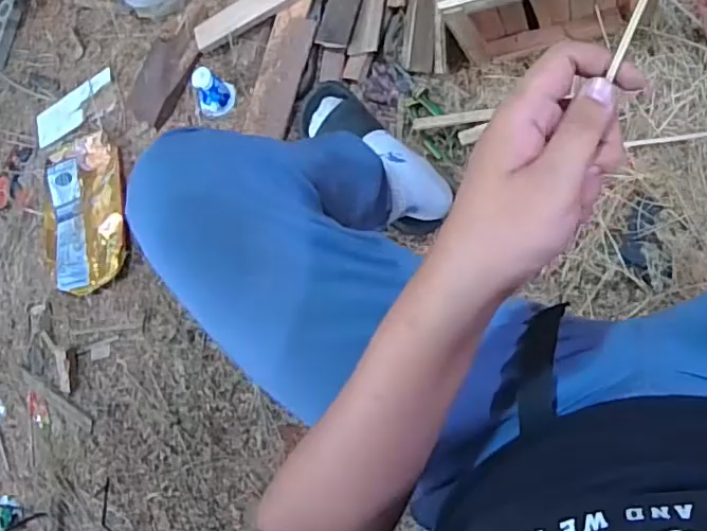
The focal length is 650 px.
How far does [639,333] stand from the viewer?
45.6 cm

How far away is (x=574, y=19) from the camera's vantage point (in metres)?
0.842

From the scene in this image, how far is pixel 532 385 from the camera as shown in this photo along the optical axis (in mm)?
454

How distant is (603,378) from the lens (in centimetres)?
44.2

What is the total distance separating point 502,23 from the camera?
33.52 inches

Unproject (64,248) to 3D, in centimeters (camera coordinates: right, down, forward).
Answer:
(-56.7, -0.4, 117.3)

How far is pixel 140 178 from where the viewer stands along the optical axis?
54.8 centimetres

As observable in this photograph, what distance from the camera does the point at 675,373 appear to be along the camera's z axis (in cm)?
40.8

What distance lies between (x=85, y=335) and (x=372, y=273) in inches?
31.84

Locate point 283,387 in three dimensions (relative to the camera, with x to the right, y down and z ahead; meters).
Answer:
(-0.063, 0.102, 0.541)

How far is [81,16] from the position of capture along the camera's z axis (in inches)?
48.31

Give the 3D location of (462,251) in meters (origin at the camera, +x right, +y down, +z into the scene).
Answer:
(0.052, -0.007, 0.309)

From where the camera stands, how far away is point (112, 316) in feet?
3.718
